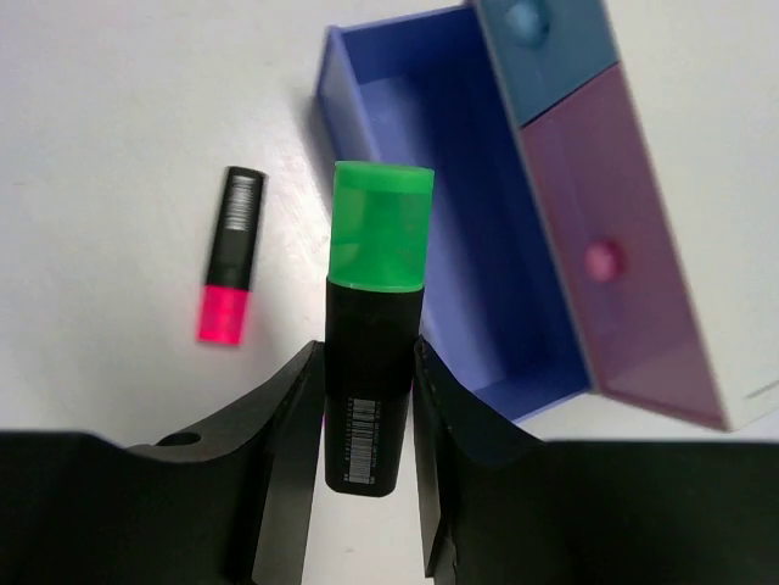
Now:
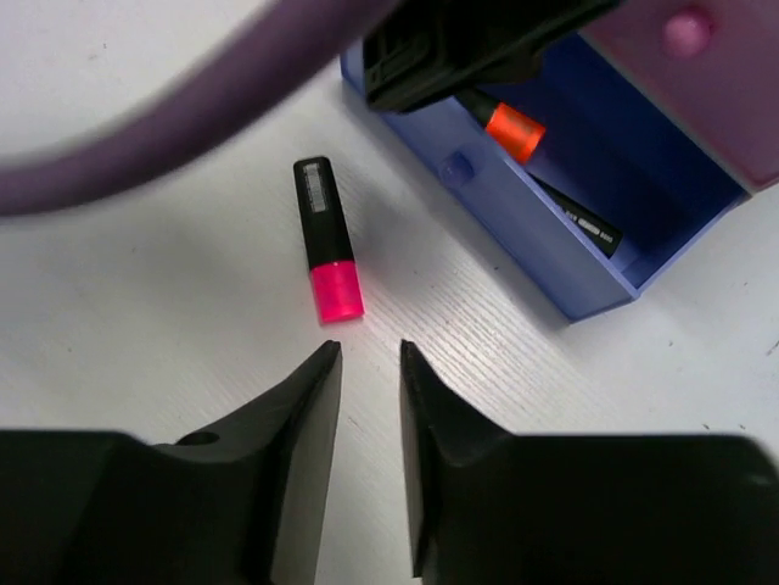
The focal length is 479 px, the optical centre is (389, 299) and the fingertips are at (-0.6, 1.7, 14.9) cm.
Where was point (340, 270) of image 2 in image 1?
[231, 298]
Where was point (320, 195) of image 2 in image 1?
[242, 213]
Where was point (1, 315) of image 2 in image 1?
out of view
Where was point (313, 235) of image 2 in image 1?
[219, 251]
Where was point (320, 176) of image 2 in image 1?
[250, 192]
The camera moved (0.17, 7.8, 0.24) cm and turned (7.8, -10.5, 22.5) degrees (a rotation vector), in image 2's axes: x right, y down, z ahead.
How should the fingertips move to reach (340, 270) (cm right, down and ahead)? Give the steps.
Match in image 1: (231, 298)
Lens distortion: small
With the camera's turn undone = (231, 298) rotated by (-7.8, 10.5, -22.5) degrees = (344, 403)
Parallax in y = 403 − 270 = 133 px
Pixels from centre = 403 − 299 = 104 px
Depth = (focal length × move down − pixels from centre × move ahead) / parallax = (479 × 7.8 − 104 × 0.24) / 133 = (3736.2 − 24.96) / 133 = 3711.24 / 133 = 27.9 cm
Right of the camera = (x − centre x) × depth / focal length = (340 − 389) × 27.9 / 479 = -2.9 cm
Down from the camera = (y − centre y) × depth / focal length = (270 − 299) × 27.9 / 479 = -1.7 cm
Offset = (right, down, depth) − fingertips = (-2.9, -1.7, 27.9) − (-0.6, 1.7, 14.9) = (-2.3, -3.4, 13.0) cm
Between the fingers? no
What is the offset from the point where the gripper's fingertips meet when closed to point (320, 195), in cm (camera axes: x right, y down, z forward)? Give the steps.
Match in image 1: (242, 213)
Lens distortion: small
With the camera's turn undone = (242, 213) rotated by (-7.8, 10.5, -22.5) degrees = (325, 323)
Parallax in y = 323 − 195 = 128 px
Pixels from centre = 323 − 299 = 24 px
Depth = (focal length × move down − pixels from centre × move ahead) / parallax = (479 × 7.8 − 24 × 0.24) / 128 = (3736.2 − 5.76) / 128 = 3730.44 / 128 = 29.1 cm
Right of the camera = (x − centre x) × depth / focal length = (320 − 389) × 29.1 / 479 = -4.2 cm
Down from the camera = (y − centre y) × depth / focal length = (195 − 299) × 29.1 / 479 = -6.3 cm
Offset = (right, down, depth) − fingertips = (-4.2, -6.3, 29.1) − (-0.6, 1.7, 14.9) = (-3.6, -8.0, 14.2) cm
Between the fingers? no
